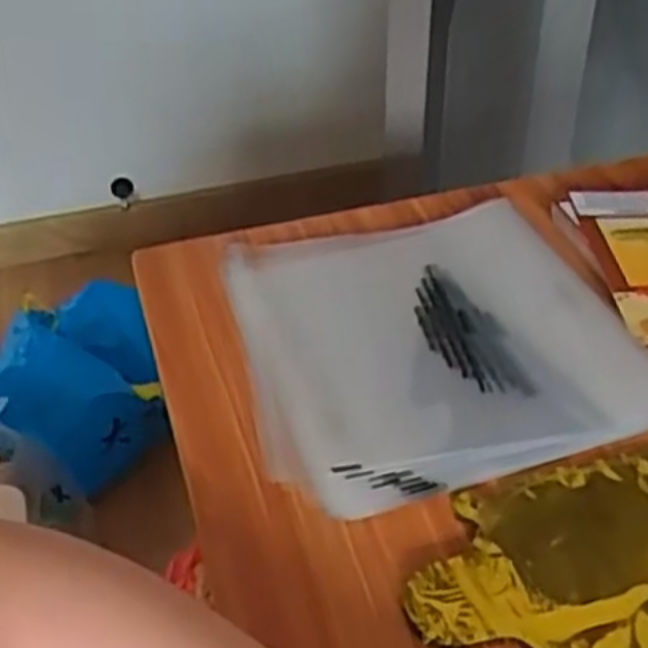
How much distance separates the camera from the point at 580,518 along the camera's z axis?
1.492ft

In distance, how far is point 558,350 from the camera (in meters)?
0.536

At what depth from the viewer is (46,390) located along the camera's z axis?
1.336 m

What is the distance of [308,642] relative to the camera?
0.425m

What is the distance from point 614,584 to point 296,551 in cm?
14.5

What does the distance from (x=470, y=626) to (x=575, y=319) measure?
210 mm

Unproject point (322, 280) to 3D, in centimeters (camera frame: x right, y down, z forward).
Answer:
(-0.1, -2.7, 59.1)

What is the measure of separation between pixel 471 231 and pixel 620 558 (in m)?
0.245

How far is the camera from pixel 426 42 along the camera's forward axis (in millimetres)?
839

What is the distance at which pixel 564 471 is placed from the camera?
0.476 m

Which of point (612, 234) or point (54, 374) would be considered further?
point (54, 374)

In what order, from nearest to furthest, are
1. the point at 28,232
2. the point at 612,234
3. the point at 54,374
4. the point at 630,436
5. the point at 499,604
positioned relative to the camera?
the point at 499,604, the point at 630,436, the point at 612,234, the point at 54,374, the point at 28,232

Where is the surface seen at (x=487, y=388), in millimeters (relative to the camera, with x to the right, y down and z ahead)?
(90, 35, 518)

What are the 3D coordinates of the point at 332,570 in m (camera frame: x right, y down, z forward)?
(0.004, 0.114, 0.442)

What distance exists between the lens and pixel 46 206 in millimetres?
1973

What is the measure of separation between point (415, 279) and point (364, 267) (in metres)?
0.034

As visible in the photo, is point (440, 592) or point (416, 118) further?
point (416, 118)

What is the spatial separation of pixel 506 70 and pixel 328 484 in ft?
2.969

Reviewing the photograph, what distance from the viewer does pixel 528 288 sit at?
0.567 metres

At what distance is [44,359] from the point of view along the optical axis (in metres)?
1.383

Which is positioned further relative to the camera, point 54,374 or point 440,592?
point 54,374

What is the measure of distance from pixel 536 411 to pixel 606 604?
11.5 centimetres

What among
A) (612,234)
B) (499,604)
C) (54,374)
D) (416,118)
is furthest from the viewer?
(54,374)
